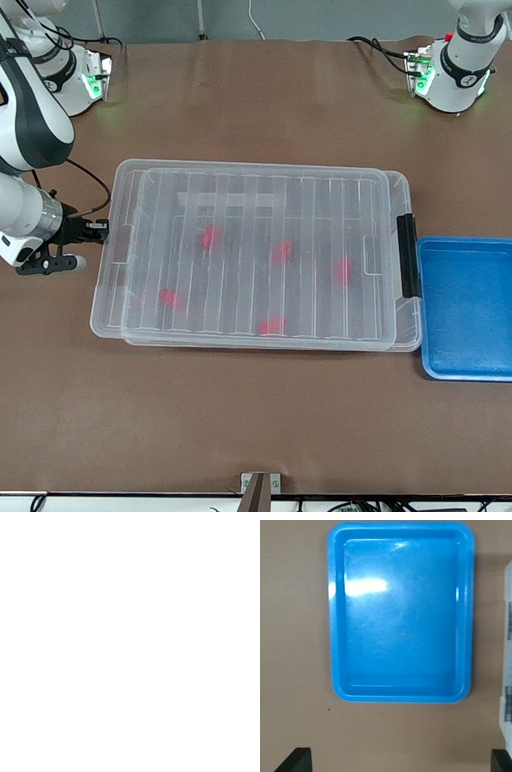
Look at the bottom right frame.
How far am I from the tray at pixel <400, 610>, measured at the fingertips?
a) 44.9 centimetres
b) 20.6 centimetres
a) 44.9 centimetres
